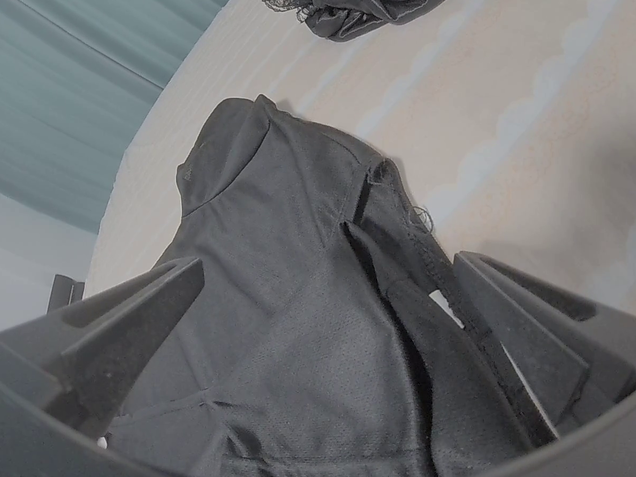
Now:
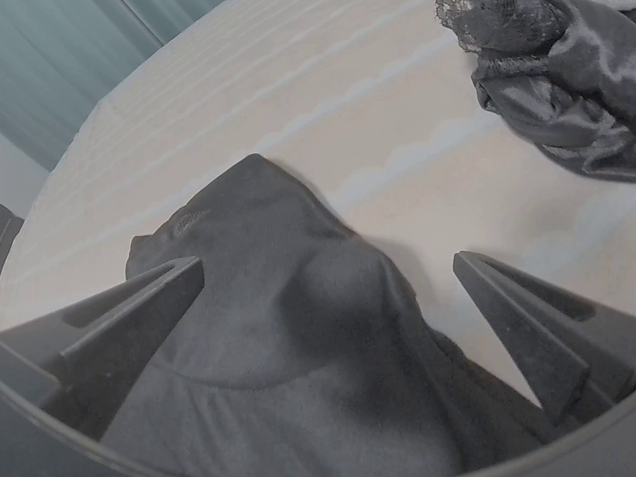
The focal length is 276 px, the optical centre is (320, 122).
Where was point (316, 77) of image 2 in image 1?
[256, 58]
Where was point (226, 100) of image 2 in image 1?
[216, 94]
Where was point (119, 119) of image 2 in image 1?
[150, 149]
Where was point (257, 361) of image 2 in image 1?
[234, 168]
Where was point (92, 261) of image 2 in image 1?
[156, 220]
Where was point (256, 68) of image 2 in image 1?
[228, 69]
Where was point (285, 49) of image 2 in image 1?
[242, 51]
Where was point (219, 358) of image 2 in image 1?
[221, 180]
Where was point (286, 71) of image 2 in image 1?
[243, 62]
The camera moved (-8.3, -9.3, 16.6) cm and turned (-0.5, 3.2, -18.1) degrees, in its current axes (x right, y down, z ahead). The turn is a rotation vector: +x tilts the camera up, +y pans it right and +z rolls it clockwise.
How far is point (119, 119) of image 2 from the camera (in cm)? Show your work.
Match in image 1: (150, 149)
Lens distortion: too large to triangulate
Depth by eye ≈ 58.8 cm
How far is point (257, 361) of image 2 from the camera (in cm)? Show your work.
Match in image 1: (234, 168)
Lens distortion: too large to triangulate
Depth by eye ≈ 9.7 cm
